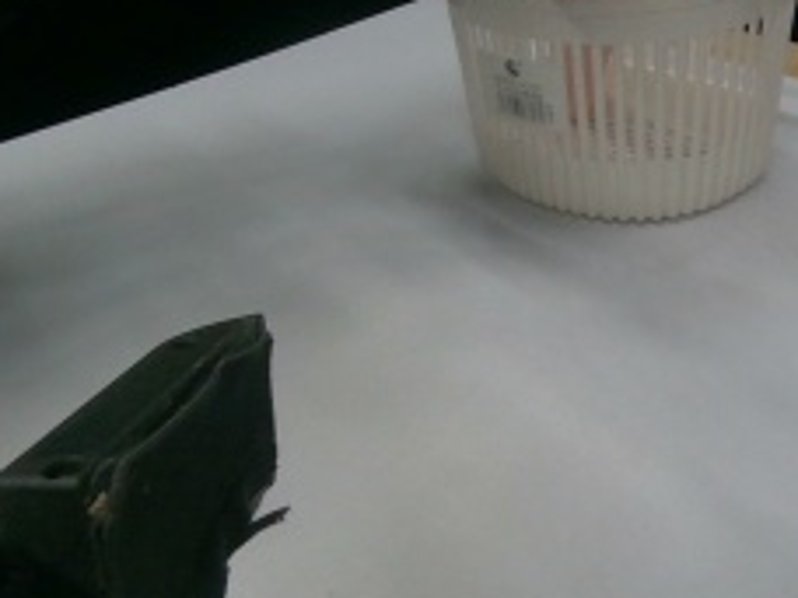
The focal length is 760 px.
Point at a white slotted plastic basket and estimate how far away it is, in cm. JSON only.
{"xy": [624, 68], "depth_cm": 28.9}
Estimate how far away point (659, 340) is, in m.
0.276
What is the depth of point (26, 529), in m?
0.061
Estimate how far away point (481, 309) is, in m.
0.302
